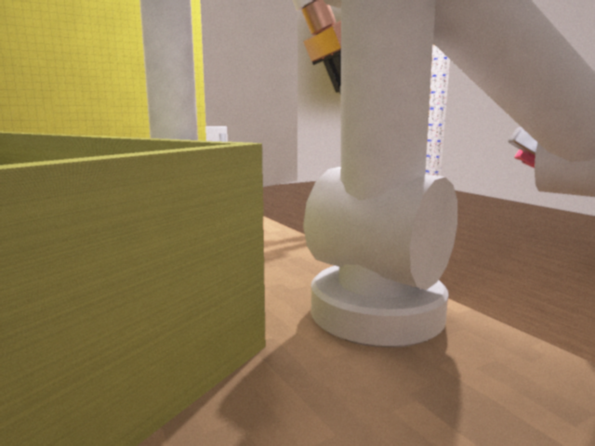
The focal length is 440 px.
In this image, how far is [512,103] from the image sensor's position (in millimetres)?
402

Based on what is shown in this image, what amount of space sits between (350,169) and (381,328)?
0.444 feet

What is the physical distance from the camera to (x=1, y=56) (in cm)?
86.3

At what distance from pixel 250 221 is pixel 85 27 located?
0.82 m

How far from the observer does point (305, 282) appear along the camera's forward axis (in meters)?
0.52

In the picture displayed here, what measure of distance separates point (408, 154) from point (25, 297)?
0.920 feet

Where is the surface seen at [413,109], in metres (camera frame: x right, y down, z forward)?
(0.092, -0.090, 0.350)

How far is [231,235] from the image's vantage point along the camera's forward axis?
0.32 m

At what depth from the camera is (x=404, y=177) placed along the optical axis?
36.3 centimetres

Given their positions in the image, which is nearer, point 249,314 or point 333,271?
point 249,314

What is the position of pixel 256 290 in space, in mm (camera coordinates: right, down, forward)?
(-33, 53, 351)

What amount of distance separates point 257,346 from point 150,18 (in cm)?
38.0

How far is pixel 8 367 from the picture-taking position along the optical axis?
0.19 metres

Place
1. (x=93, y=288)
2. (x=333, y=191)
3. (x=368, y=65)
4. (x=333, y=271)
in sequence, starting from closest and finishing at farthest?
1. (x=93, y=288)
2. (x=368, y=65)
3. (x=333, y=191)
4. (x=333, y=271)

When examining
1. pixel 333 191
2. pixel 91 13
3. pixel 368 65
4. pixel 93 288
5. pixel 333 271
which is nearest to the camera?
pixel 93 288

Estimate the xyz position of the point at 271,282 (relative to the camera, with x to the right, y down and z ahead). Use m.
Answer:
(-0.031, 0.070, 0.515)

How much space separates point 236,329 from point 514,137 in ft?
1.60

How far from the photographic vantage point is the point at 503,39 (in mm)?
358

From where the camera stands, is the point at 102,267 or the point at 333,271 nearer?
the point at 102,267

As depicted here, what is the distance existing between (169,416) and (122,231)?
0.13 metres

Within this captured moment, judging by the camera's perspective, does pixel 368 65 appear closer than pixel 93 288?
No

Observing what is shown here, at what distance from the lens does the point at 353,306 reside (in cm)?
37.3

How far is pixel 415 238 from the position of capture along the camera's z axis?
346 millimetres
